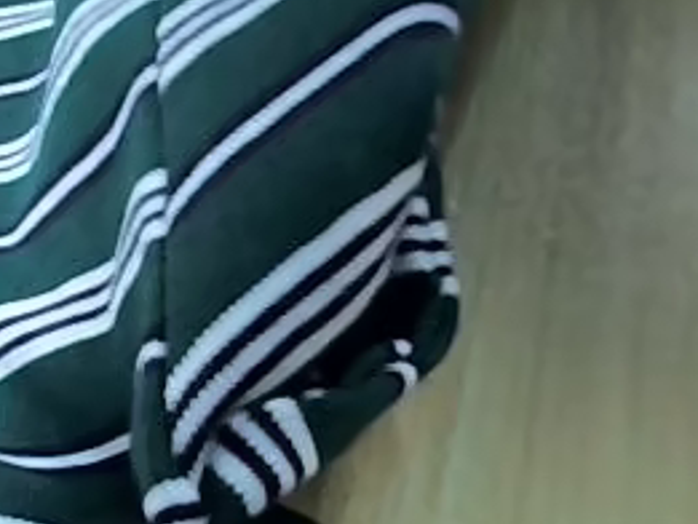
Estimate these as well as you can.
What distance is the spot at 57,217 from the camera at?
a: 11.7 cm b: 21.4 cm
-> a
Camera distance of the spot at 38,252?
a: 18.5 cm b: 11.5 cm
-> b
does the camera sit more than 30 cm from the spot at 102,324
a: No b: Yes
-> a
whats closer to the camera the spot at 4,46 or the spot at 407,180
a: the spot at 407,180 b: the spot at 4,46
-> a
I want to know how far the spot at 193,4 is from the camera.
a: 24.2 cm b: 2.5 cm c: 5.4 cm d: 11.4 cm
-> d
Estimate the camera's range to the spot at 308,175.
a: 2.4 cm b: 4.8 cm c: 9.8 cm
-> c
